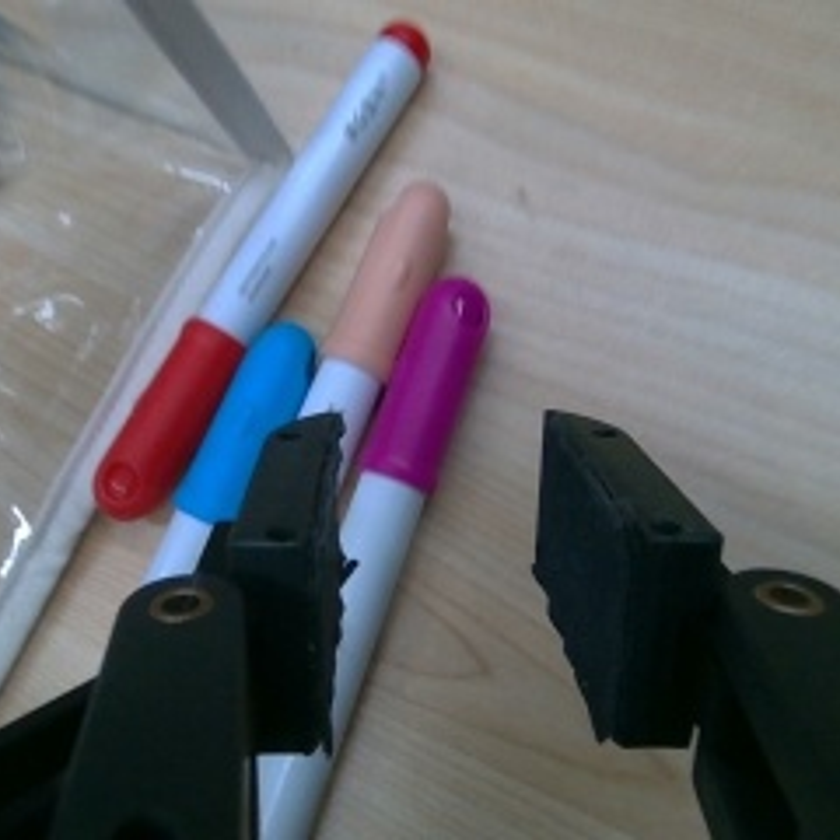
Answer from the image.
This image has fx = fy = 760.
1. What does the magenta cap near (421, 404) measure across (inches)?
0.6 in
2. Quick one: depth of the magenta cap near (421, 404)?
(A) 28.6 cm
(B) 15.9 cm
B
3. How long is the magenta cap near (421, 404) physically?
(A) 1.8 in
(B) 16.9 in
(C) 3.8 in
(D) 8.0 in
A
